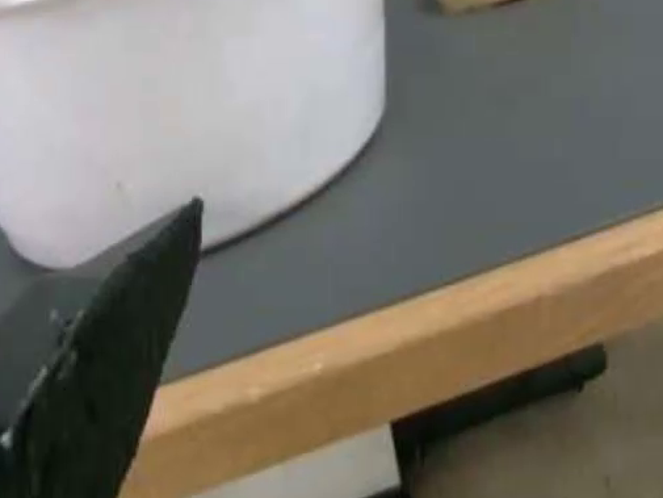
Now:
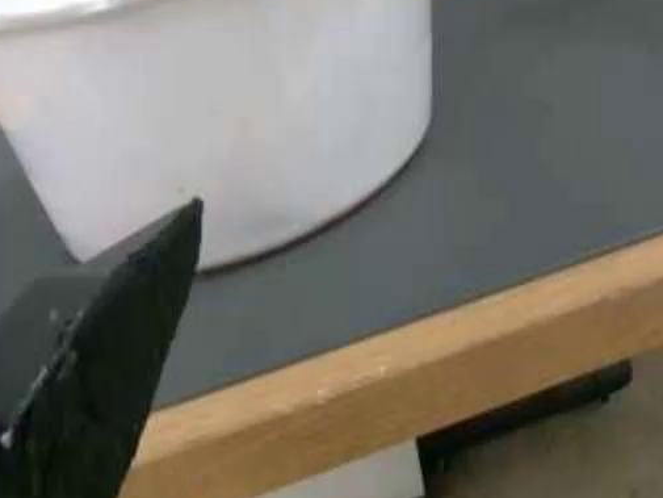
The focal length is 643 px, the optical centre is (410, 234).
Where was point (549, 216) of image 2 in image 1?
[497, 210]
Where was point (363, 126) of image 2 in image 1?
[310, 120]
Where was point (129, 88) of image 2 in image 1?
[63, 81]
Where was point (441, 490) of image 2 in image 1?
[418, 479]
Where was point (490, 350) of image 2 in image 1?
[432, 346]
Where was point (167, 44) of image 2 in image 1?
[101, 36]
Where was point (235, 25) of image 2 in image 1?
[172, 17]
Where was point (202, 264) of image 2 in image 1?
hidden
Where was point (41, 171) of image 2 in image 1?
out of view
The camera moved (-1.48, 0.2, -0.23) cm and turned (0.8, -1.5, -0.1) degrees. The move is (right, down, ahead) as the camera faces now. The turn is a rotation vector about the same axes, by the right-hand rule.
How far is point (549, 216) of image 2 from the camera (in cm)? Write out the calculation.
In image 1: (497, 210)
Lens distortion: small
Without the rotation = (497, 210) rotated by (-0.8, 1.5, 0.1) degrees = (514, 219)
Disparity in x = 514 − 549 = -35 px
Pixels from centre = 514 − 410 = 104 px
Depth = (focal length × move right − pixels from centre × move ahead) ÷ disparity = (643 × (-1.48) − 104 × (-0.23)) ÷ (-35) = (-951.64 − (-23.92)) ÷ (-35) = -927.72 ÷ (-35) = 26.5 cm
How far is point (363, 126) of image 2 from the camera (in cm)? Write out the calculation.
In image 1: (310, 120)
Lens distortion: small, but non-square pixels can throw off triangulation
Estimated depth ≈ 27.6 cm
